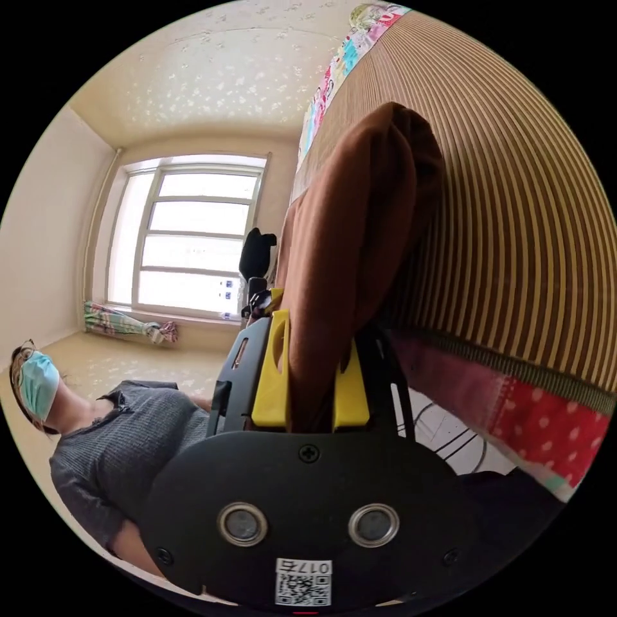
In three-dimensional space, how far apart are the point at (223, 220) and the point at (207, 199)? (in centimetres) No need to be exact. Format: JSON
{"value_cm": 36}
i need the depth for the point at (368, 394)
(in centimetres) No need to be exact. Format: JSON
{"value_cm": 7}
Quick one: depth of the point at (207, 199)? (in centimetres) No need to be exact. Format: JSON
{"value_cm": 164}
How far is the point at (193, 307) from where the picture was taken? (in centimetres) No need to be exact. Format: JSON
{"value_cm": 186}
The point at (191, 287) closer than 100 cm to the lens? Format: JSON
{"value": false}
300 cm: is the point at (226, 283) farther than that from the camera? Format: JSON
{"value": false}
